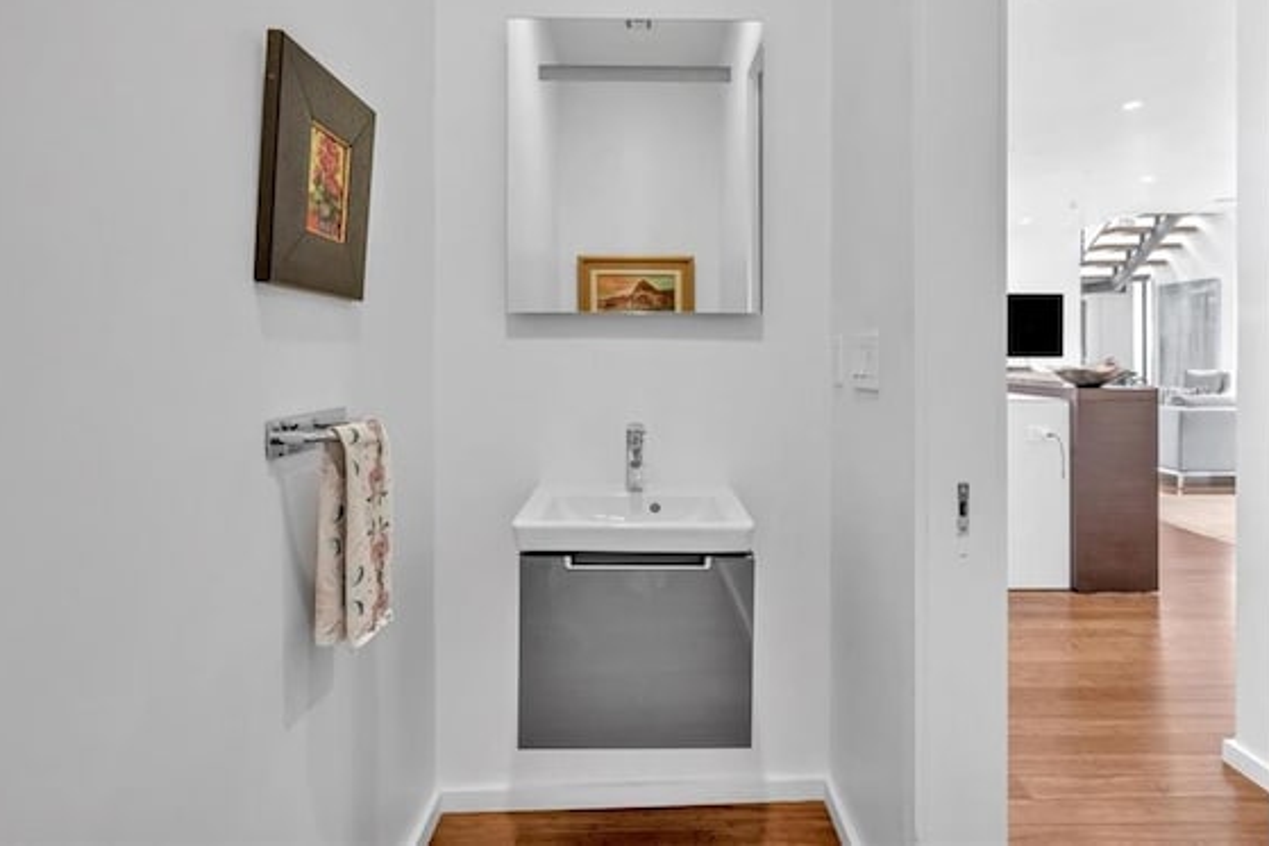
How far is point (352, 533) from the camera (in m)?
1.479
